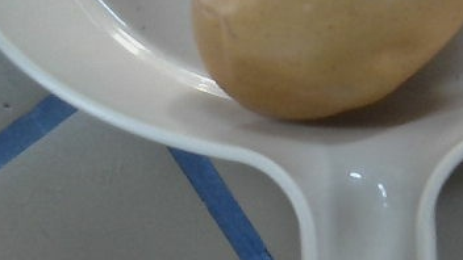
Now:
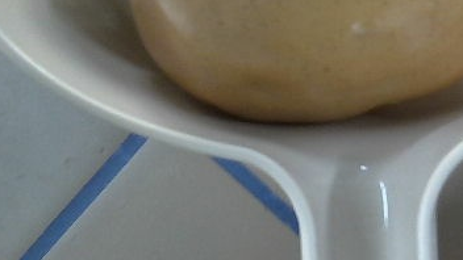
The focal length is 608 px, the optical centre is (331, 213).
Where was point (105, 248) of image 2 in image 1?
out of view
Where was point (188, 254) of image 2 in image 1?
out of view
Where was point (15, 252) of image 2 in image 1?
out of view
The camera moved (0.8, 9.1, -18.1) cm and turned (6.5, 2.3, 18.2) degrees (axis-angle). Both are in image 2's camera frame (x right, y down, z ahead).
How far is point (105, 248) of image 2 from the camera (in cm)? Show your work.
Match in image 1: out of view, so can't triangulate
Depth by eye ≈ 39.2 cm
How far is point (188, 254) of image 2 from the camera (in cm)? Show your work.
Match in image 1: out of view, so can't triangulate
Depth by eye ≈ 38.9 cm
